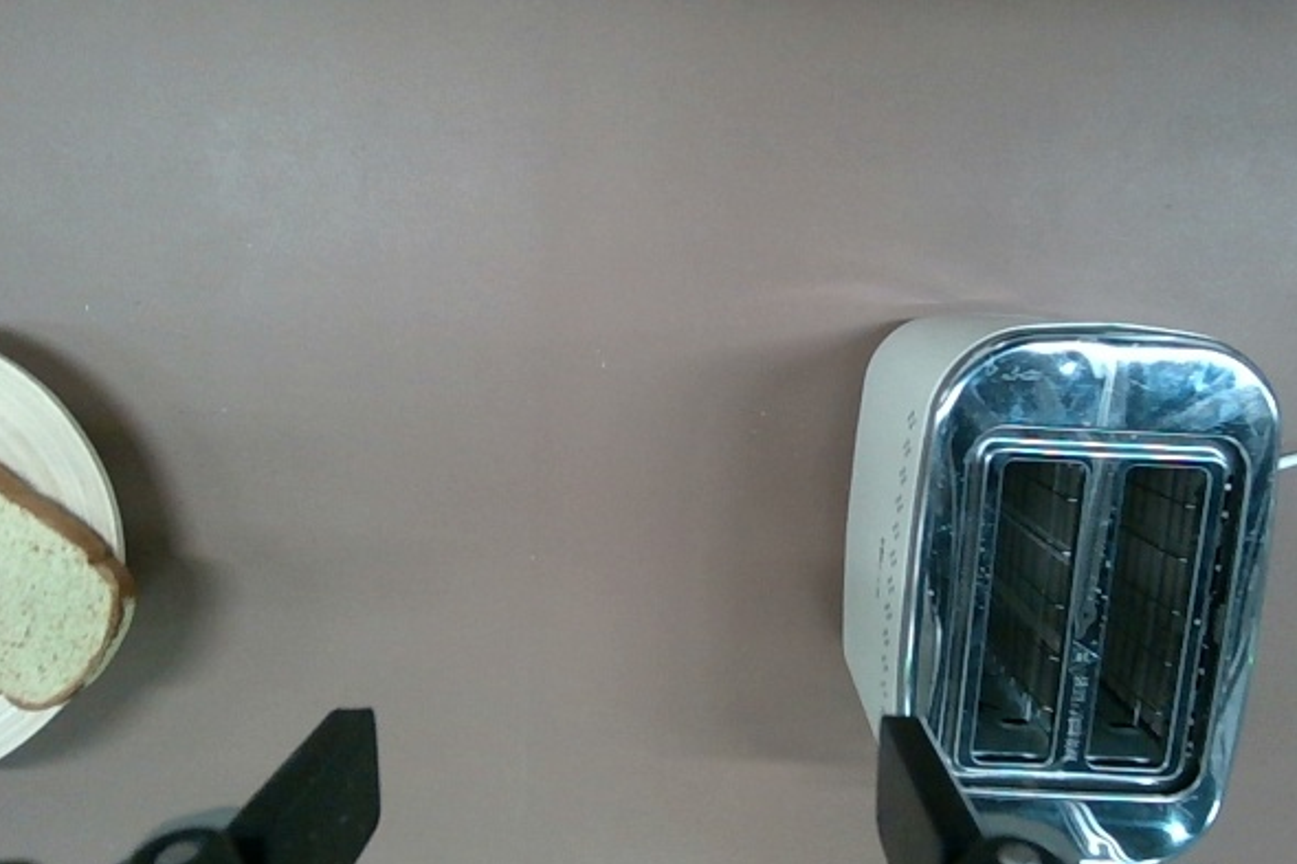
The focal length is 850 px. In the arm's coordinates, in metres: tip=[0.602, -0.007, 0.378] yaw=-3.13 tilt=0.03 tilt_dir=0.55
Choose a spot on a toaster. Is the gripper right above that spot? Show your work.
Toaster: at (1065, 484)
Going straight down, the gripper lands at: (684, 438)
Error right in the picture ≈ 0.172 m
Error up in the picture ≈ 0.003 m
Picture right, in the arm's axes = (cos(yaw), sin(yaw)) = (cos(-3.13), sin(-3.13)) = (-1.000, -0.012)
Picture up, in the arm's axes = (-sin(yaw), cos(yaw)) = (0.012, -1.000)
Move = error right * picture right + error up * picture up = 0.172 * (-1.000, -0.012) + 0.003 * (0.012, -1.000) = (-0.172, -0.005) m
Goal = tip + move = (0.602, -0.007) + (-0.172, -0.005) = (0.430, -0.012) m
Distance to move = sqrt((-0.172)^2 + (-0.005)^2) = 0.172 m
Lined up (within 0.02 m)? 0.172 >= 0.02, so no
